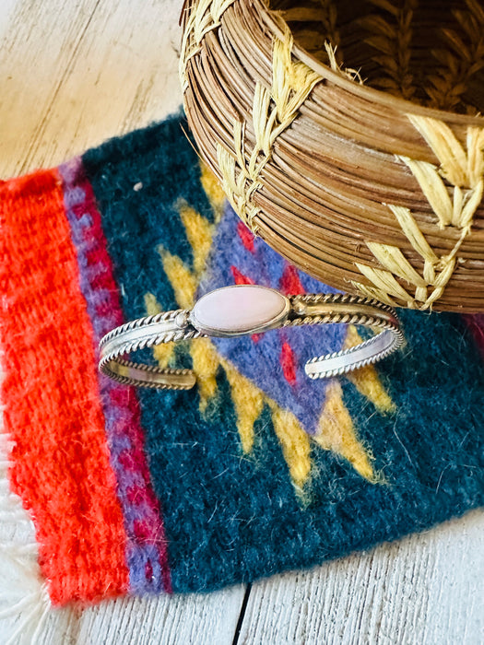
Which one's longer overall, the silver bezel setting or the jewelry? The jewelry
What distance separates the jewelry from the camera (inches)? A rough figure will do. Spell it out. Eight inches
